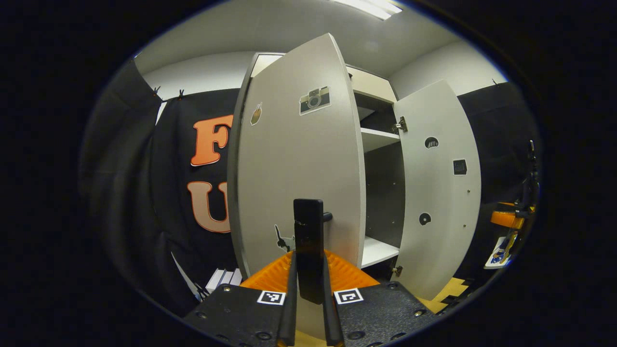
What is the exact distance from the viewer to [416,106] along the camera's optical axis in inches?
7.03

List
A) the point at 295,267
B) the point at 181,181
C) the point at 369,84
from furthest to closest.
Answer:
the point at 181,181, the point at 369,84, the point at 295,267

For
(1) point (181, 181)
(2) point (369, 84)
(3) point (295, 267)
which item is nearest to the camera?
(3) point (295, 267)

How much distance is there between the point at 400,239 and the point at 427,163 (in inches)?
6.45

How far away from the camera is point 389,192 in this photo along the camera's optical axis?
274 mm

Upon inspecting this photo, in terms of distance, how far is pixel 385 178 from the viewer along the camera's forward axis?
0.284 metres

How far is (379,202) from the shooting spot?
0.304 meters

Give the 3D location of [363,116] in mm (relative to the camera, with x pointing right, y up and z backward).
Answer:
(129, 156, -314)

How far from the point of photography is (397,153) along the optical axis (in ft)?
0.808

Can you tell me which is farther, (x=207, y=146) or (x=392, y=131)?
(x=207, y=146)

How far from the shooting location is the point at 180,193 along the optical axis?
31.4 cm

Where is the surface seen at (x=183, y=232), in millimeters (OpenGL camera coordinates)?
(-355, -183, -309)

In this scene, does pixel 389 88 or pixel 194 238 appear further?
pixel 194 238

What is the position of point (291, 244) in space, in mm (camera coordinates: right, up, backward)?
(-16, -83, -149)

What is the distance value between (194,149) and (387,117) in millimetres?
470

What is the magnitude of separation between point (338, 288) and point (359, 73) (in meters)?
0.335

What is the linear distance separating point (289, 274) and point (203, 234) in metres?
0.381

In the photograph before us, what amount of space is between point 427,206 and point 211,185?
0.461 metres

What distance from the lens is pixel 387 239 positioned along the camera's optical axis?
26.3 cm

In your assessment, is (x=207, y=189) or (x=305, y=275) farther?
(x=207, y=189)

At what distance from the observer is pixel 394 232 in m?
0.247

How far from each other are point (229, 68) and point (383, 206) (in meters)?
0.897

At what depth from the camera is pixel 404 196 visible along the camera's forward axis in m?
0.232
